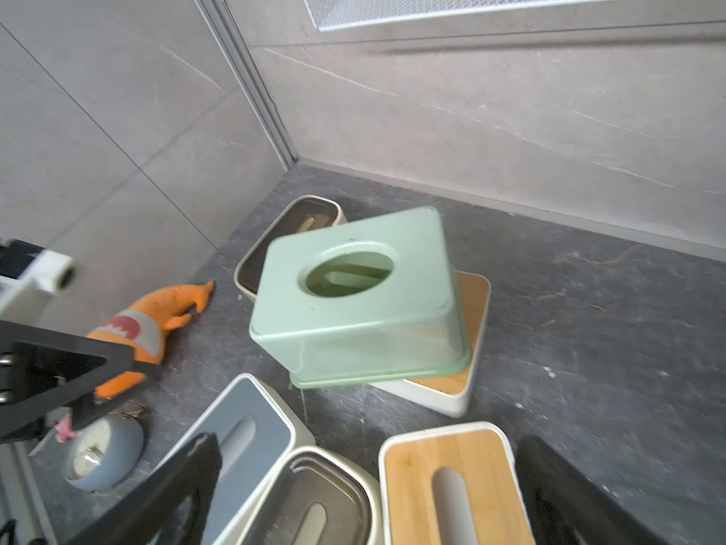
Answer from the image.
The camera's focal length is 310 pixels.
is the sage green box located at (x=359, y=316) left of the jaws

yes

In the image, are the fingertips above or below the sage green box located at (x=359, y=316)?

below

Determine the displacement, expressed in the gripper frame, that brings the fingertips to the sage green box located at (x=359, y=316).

1.2 centimeters left, then 4.6 centimeters down, then 13.7 centimeters forward

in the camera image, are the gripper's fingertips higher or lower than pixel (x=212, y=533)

higher

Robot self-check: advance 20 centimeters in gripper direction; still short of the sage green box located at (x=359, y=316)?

no

